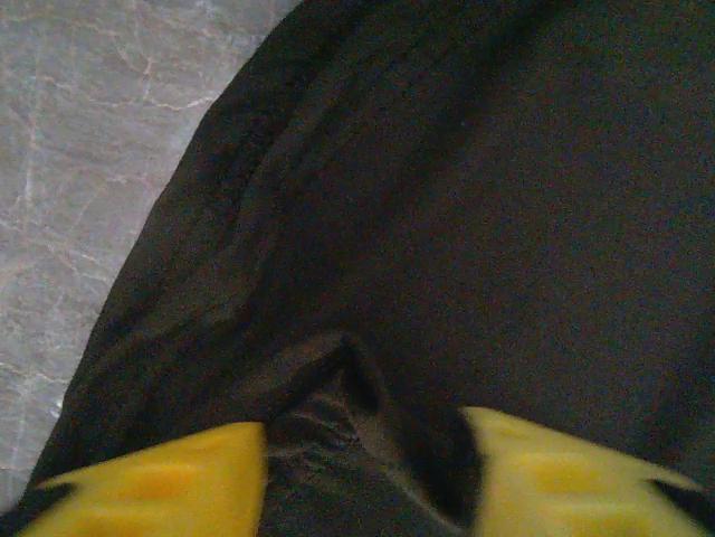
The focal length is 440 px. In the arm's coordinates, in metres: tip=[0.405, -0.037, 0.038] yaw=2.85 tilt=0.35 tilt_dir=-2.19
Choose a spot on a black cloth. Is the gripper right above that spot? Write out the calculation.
Black cloth: at (463, 189)
Spot straight below the gripper: (349, 398)
Gap right in the image ≈ 0.030 m
Gap up in the image ≈ 0.053 m
Image right, in the arm's axes = (cos(yaw), sin(yaw)) = (cos(2.85), sin(2.85)) = (-0.958, 0.287)
Image up, in the arm's axes = (-sin(yaw), cos(yaw)) = (-0.287, -0.958)
Move = gap right × image right + gap up × image up = 0.030 × (-0.958, 0.287) + 0.053 × (-0.287, -0.958) = (-0.044, -0.042) m
Target = tip + move = (0.405, -0.037) + (-0.044, -0.042) = (0.361, -0.079) m
Distance to move = √((-0.044)² + (-0.042)²) = 0.061 m
Lined up (within 0.02 m)? 0.061 ≥ 0.02, so no
